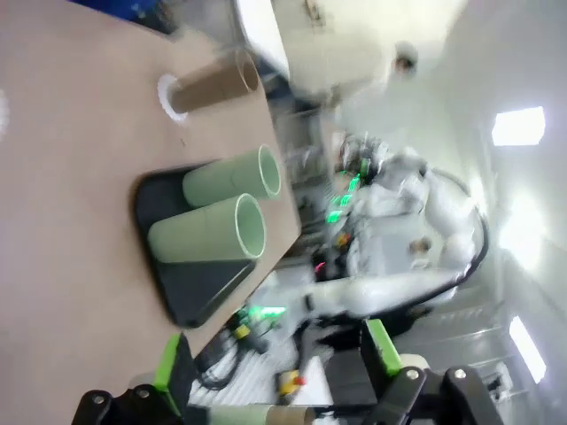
- Is the mint cup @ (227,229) wider than a width of 0.2 metres?
- no
- Relative to the mint cup @ (227,229), where is the pale mint-green tapered tumbler @ (251,173) along the camera's left/right, up/down and forward/back axes?
- right: 0.019 metres, up: 0.083 metres, forward: 0.102 metres
